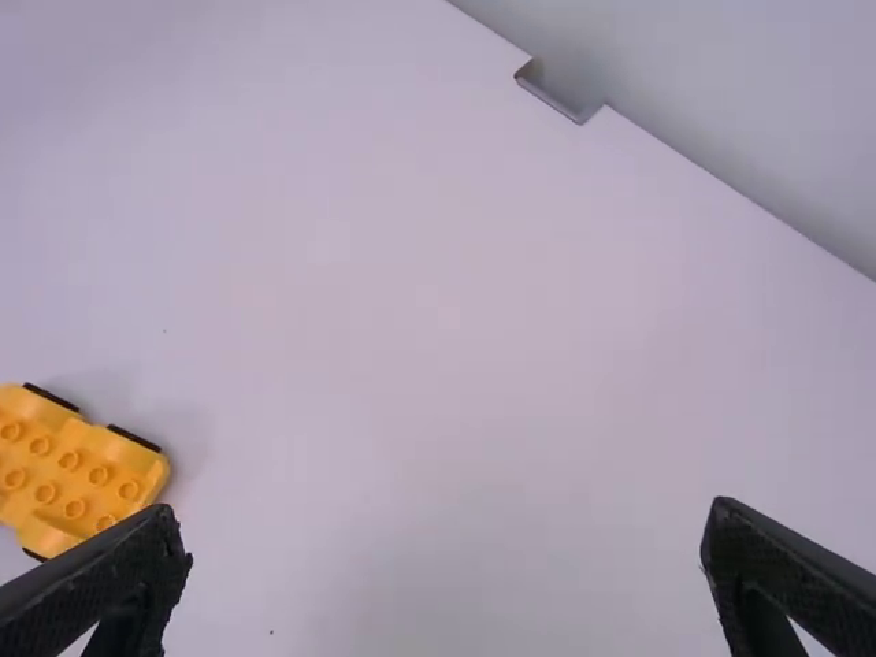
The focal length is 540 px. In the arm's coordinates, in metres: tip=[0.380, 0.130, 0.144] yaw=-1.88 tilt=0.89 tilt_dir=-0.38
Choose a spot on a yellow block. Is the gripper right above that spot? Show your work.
Yellow block: pixel (74, 478)
Spot straight below the gripper: (411, 562)
Gap right in the image ≈ -0.155 m
Gap up in the image ≈ 0.034 m
Image right, in the arm's axes = (cos(yaw), sin(yaw)) = (cos(-1.88), sin(-1.88)) = (-0.304, -0.953)
Image up, in the arm's axes = (-sin(yaw), cos(yaw)) = (0.953, -0.304)
Move = gap right · image right + gap up · image up = -0.155 · (-0.304, -0.953) + 0.034 · (0.953, -0.304) = (0.080, 0.137) m
Goal = tip + move = (0.380, 0.130) + (0.080, 0.137) = (0.460, 0.267) m
Length of the move = √(0.080² + 0.137²) = 0.159 m
Lined up (within 0.02 m)? 0.159 ≥ 0.02, so no
